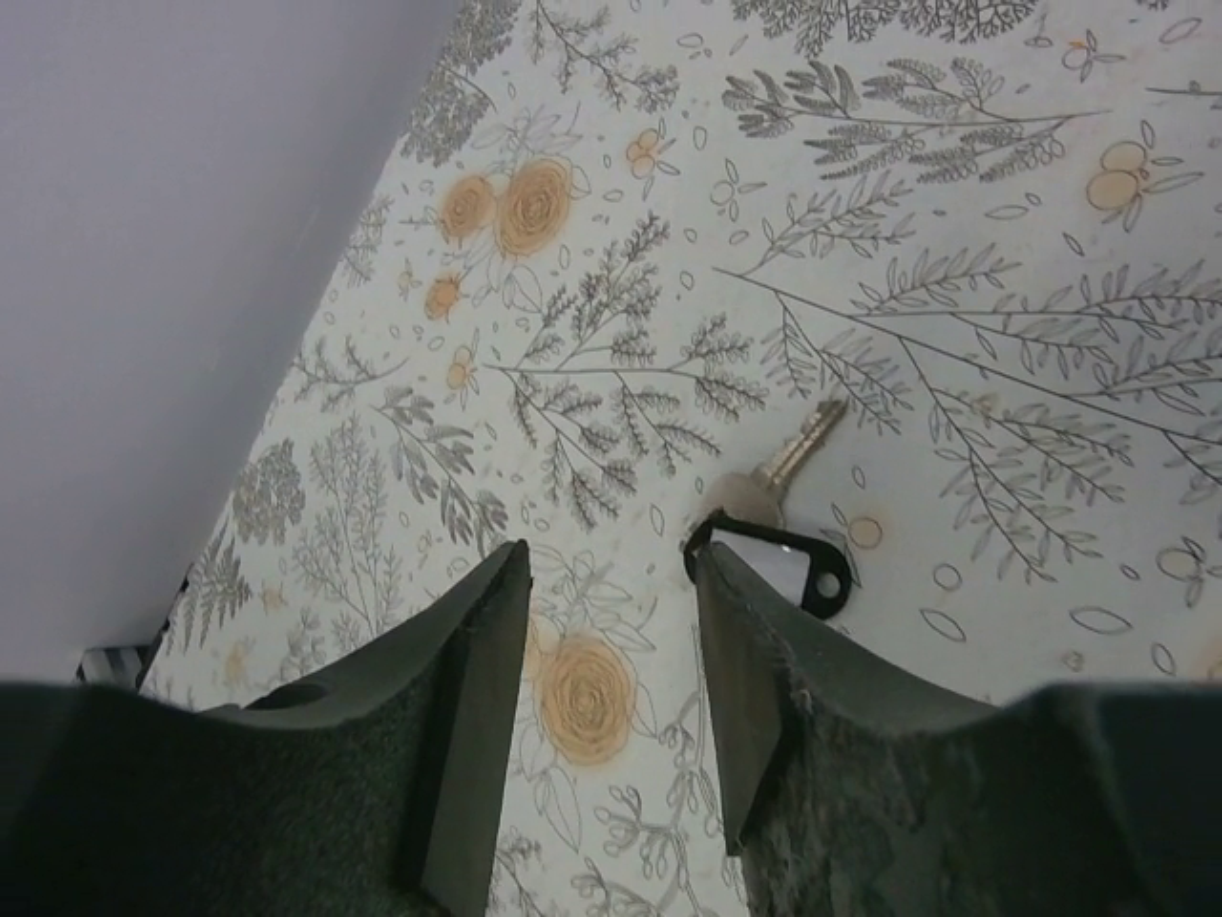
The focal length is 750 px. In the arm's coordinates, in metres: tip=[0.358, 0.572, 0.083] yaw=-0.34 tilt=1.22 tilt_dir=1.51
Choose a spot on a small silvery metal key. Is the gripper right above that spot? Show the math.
Small silvery metal key: at (753, 497)
Spot straight below the gripper: (771, 587)
Error right in the image ~ -0.004 m
Error up in the image ~ 0.025 m
Image right, in the arm's axes = (cos(yaw), sin(yaw)) = (cos(-0.34), sin(-0.34)) = (0.943, -0.333)
Image up, in the arm's axes = (-sin(yaw), cos(yaw)) = (0.333, 0.943)
Move = error right * image right + error up * image up = -0.004 * (0.943, -0.333) + 0.025 * (0.333, 0.943) = (0.005, 0.025) m
Goal = tip + move = (0.358, 0.572) + (0.005, 0.025) = (0.363, 0.597) m
Length of the move = sqrt(0.005**2 + 0.025**2) = 0.025 m
Lined up (within 0.02 m)? 0.025 >= 0.02, so no
